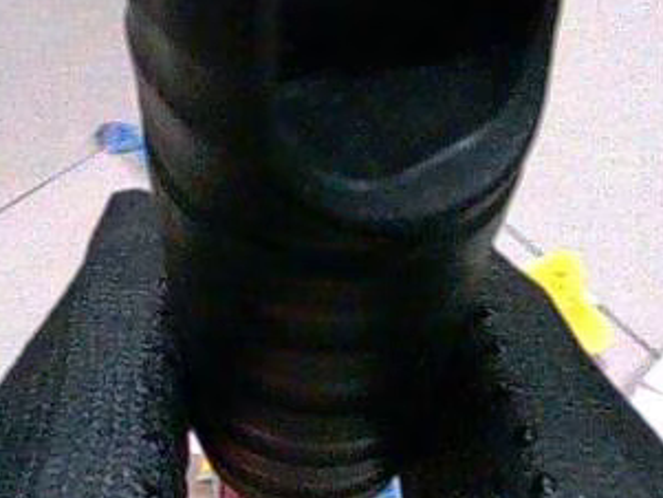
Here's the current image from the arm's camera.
### From this vantage point, how far off is point (188, 272)? Roughly is fine.
6 centimeters.

### I want to know how far point (197, 325) is from the camera. Roughly is fine.
7 centimeters.

### I'd like the distance from the camera to point (379, 397). Roughly is fine.
7 centimeters.

### For this image, determine the depth of point (545, 56). Roughly is fine.
6 centimeters.

### Report the depth value at point (322, 404). Roughly is fine.
7 centimeters.

### Point (29, 373) — depth? Roughly is fine.
7 centimeters.

